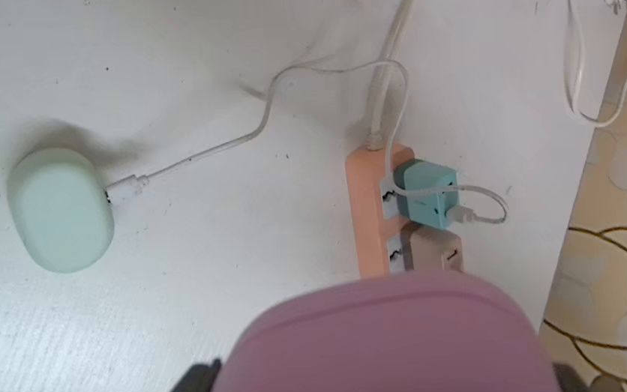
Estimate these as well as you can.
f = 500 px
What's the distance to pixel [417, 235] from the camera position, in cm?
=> 39.7 cm.
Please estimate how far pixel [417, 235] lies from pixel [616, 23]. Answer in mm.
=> 491 mm.
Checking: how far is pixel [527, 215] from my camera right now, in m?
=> 0.586 m.
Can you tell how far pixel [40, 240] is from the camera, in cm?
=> 27.1 cm.
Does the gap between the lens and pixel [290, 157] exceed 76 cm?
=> No.
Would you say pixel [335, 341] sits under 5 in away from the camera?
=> Yes.
